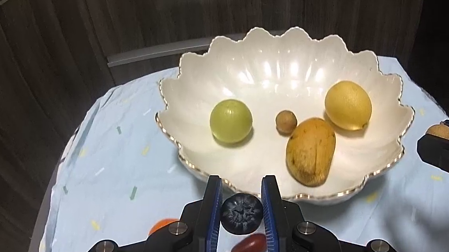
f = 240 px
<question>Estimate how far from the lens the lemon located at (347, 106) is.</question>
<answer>roughly 9.8 in</answer>
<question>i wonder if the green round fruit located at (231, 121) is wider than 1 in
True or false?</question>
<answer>true</answer>
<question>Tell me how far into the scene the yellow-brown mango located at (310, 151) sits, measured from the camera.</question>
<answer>roughly 8.7 in</answer>
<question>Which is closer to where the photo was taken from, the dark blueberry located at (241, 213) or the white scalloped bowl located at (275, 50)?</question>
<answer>the dark blueberry</answer>
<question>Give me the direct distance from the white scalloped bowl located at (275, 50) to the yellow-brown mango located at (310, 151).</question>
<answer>roughly 7.5 in</answer>
